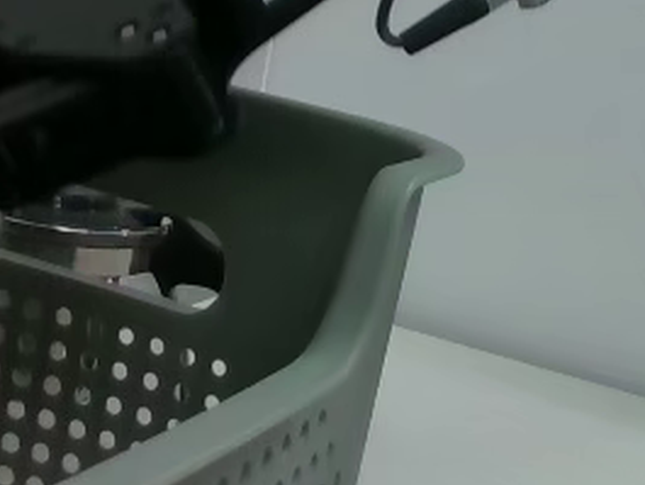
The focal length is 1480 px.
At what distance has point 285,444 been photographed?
292 mm

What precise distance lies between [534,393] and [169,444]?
0.606m

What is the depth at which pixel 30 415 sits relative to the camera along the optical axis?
16.85 inches

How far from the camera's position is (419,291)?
36.43 inches

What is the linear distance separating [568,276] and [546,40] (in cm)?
14.2

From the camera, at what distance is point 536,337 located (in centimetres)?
89.7

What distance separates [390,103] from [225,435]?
68.9 centimetres

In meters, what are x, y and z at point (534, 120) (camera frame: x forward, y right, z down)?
(0.881, 0.127, -0.073)

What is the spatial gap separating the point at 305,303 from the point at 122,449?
73mm

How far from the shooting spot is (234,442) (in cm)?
24.1

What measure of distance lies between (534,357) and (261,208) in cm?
53.6

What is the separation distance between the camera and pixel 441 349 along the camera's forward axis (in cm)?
88.0

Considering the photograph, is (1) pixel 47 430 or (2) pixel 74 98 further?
(1) pixel 47 430

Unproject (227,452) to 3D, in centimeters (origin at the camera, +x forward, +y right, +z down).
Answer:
(23.8, -1.5, 3.3)

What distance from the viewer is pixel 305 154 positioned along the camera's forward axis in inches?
14.98

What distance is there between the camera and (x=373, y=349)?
0.327 metres

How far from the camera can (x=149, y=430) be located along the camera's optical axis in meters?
0.413

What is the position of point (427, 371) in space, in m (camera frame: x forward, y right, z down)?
(0.826, 0.058, 0.072)

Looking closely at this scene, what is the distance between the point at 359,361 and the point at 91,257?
0.897 feet
